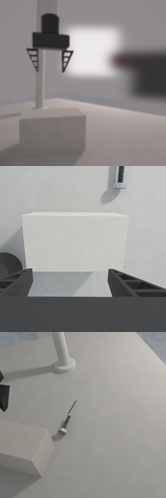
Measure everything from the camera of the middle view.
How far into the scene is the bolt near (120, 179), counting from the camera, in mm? Its depth is about 297 millimetres.
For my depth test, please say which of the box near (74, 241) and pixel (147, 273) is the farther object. It's pixel (147, 273).
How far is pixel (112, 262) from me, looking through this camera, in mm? It's roughly 262 millimetres from the lens.
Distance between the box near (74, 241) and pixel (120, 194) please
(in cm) The distance is about 16.6 centimetres.
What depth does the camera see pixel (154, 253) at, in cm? Approximately 37.3 centimetres.
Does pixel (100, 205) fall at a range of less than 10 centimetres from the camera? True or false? False
